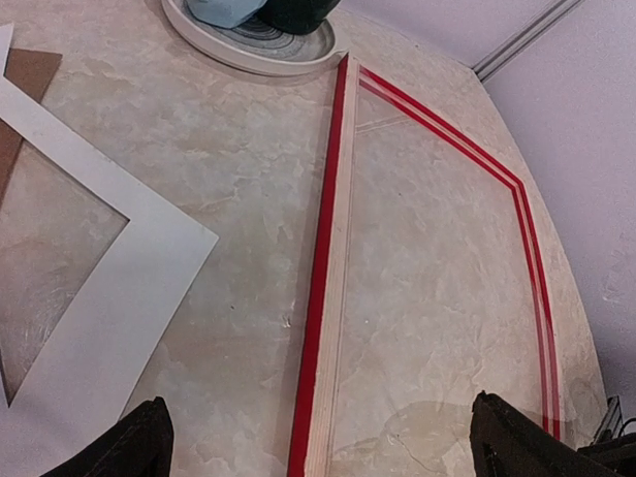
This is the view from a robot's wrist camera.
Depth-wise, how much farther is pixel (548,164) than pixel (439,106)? ~5.4 inches.
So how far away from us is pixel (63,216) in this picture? ~6.7 inches.
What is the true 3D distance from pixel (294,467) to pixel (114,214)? ~6.9 inches.
